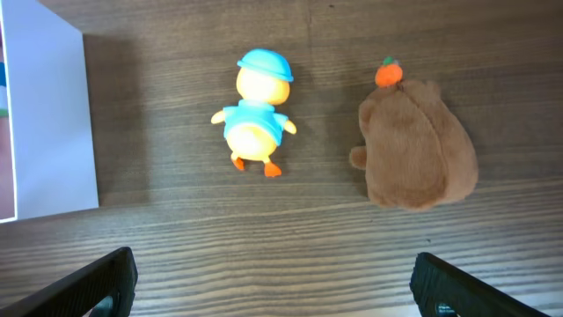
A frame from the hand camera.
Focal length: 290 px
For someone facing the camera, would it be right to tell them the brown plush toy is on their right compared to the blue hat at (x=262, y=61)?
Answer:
no
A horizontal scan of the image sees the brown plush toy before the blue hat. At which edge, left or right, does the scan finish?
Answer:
left
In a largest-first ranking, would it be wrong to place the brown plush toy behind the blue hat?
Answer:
yes
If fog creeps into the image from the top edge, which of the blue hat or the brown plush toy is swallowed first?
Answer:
the blue hat
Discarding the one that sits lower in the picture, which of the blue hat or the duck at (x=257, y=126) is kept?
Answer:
the blue hat
